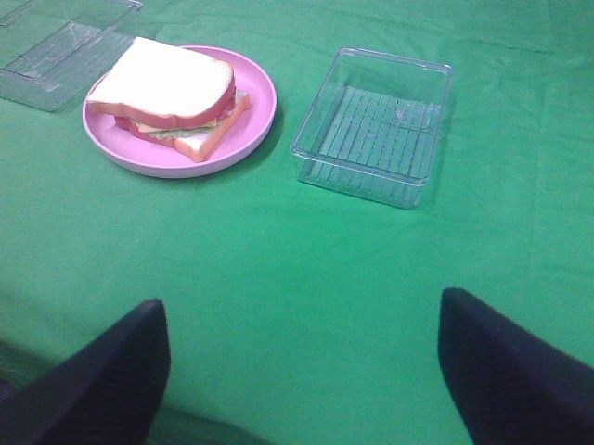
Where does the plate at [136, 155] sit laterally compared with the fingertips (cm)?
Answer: Left 15.9 centimeters.
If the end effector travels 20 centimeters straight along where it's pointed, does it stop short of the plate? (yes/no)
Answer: Yes.
